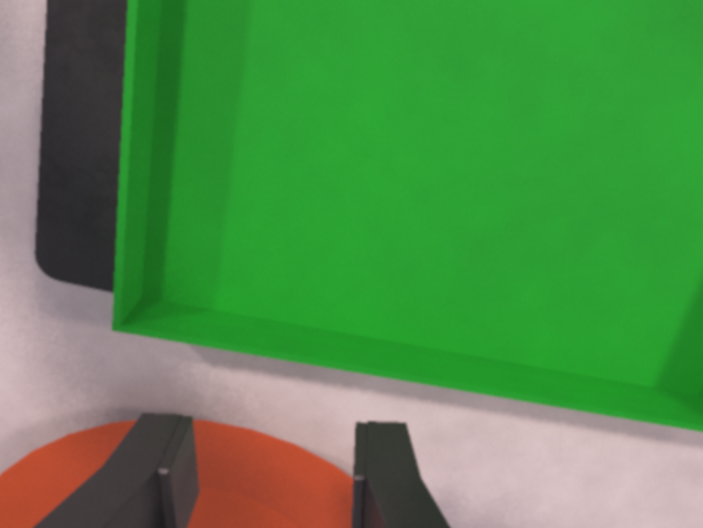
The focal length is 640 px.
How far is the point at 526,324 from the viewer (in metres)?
0.301

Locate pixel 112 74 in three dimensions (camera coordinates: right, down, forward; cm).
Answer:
(-9.6, -7.6, 26.7)

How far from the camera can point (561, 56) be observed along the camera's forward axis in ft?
0.845

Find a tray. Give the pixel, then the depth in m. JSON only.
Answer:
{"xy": [496, 140], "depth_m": 0.270}

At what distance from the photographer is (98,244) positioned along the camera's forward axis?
0.293m

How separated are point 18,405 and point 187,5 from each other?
0.214 metres

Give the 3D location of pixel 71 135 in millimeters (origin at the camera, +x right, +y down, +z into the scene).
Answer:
(-117, -54, 276)

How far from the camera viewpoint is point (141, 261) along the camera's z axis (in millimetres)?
289

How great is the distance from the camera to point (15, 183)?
11.24 inches

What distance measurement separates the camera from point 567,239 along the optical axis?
11.23 inches

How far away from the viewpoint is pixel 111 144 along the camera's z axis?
0.909 feet

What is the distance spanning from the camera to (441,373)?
0.286 metres
